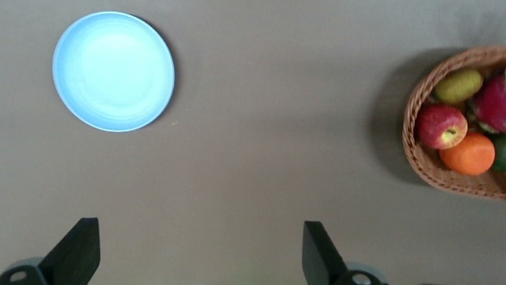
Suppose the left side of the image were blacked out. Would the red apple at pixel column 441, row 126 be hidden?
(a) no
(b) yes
(a) no
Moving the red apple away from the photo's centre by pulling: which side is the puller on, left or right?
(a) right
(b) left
(a) right
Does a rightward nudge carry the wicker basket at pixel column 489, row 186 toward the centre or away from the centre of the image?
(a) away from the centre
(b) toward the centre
(a) away from the centre
